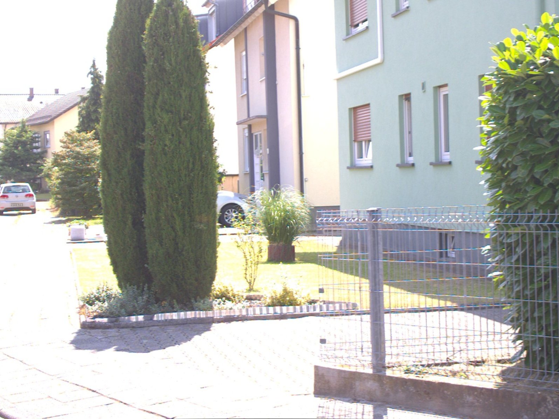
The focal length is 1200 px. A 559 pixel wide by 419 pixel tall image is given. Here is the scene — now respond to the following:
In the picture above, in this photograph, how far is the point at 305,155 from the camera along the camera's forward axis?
33434 mm

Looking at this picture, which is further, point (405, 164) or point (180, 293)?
point (405, 164)

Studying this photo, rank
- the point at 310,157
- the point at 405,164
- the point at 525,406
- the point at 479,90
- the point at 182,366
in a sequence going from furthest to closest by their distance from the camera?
1. the point at 310,157
2. the point at 405,164
3. the point at 479,90
4. the point at 182,366
5. the point at 525,406

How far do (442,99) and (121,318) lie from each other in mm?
9025

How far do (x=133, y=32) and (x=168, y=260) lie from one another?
2522 mm

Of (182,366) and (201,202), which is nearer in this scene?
(182,366)

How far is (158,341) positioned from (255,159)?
31.8m

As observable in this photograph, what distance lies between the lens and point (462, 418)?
735 cm

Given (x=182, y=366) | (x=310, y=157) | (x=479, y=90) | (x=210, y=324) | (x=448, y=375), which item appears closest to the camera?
(x=448, y=375)

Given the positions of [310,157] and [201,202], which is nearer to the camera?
[201,202]

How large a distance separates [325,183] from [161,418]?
25.7 m

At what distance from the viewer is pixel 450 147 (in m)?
19.8

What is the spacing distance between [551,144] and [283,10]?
28.5m

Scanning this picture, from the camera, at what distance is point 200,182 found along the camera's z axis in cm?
1228

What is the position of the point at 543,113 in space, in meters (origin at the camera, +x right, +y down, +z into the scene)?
(1.59, -0.58, 7.26)

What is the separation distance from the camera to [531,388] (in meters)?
7.23

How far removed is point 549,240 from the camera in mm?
7259

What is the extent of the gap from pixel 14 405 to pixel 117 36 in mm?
5476

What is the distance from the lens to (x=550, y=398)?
279 inches

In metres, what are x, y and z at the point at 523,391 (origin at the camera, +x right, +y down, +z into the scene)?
(1.50, 1.11, 7.38)

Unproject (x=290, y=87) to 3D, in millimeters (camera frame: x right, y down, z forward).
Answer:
(335, -3571, 35167)

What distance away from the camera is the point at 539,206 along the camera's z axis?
24.1 feet

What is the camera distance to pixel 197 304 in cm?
1248
